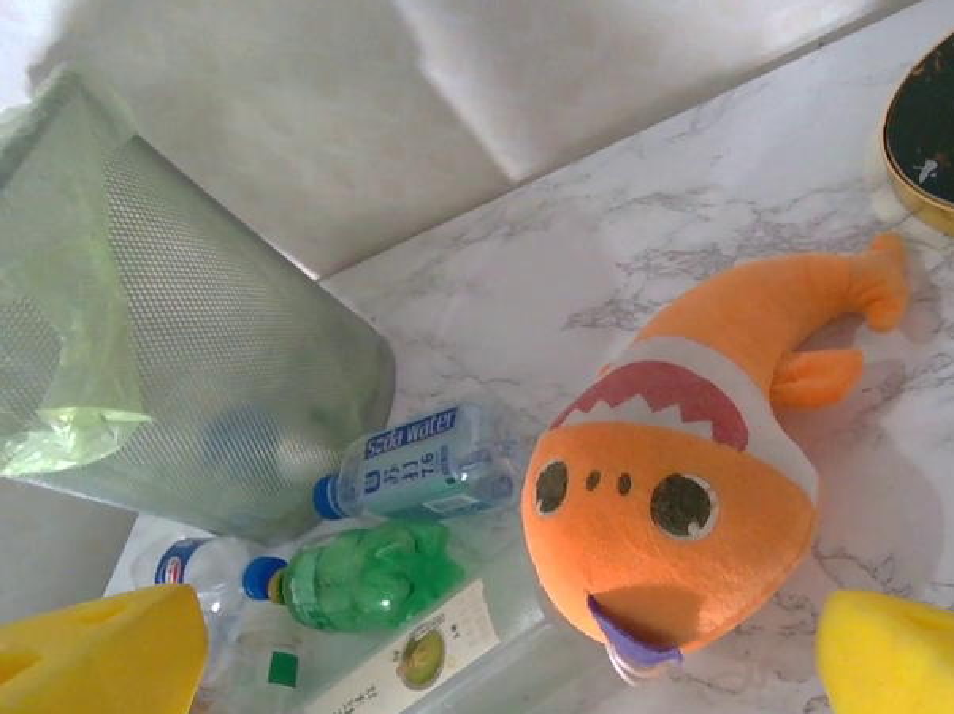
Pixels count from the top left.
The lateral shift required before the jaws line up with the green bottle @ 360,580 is 0.083 m to the left.
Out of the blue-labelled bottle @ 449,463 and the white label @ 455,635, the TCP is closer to the white label.
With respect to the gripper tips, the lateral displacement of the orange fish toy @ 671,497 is 0.056 m to the right.
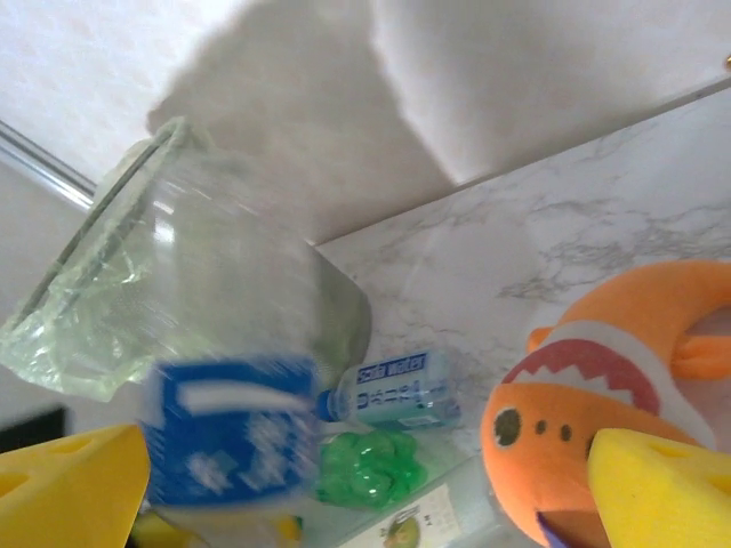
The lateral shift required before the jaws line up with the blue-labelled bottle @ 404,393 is 0.029 m to the right.
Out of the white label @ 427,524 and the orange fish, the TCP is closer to the orange fish.
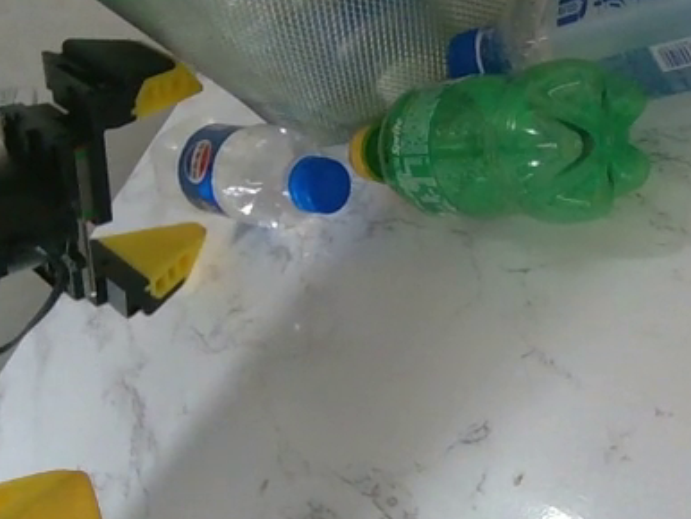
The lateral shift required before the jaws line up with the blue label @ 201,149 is 0.145 m to the left.
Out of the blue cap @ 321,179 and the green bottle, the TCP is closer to the green bottle.
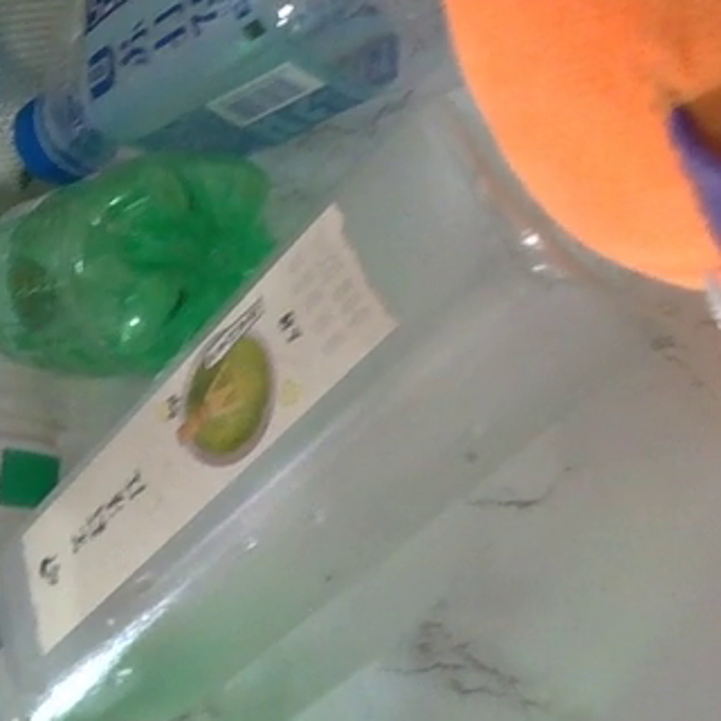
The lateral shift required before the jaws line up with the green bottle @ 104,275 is 0.056 m to the left.
